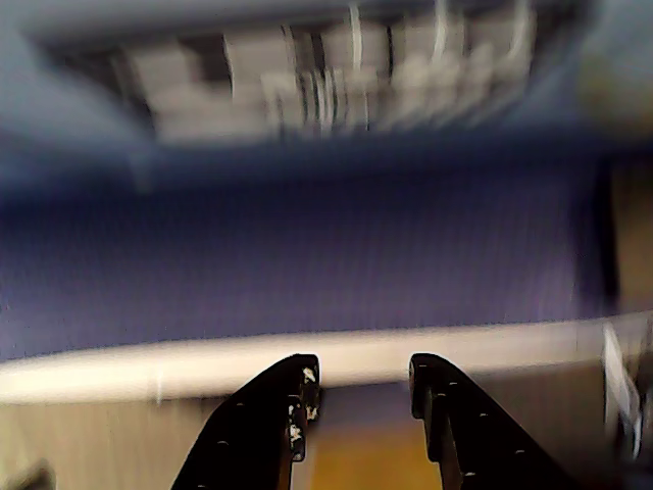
1. what's the real distance pixel (208, 217) to pixel (377, 233)
a: 0.052 m
b: 0.032 m
c: 0.085 m
c
2. What's the spatial distance between pixel (398, 222) and pixel (315, 205)?
a: 0.078 m
b: 0.042 m
c: 0.022 m
d: 0.145 m
b
3. What depth does the camera see pixel (220, 202) at?
a: 0.336 m
b: 0.194 m
a
4. I'd like the distance from the camera to pixel (131, 315).
a: 0.334 m
b: 0.233 m
c: 0.481 m
d: 0.691 m
a
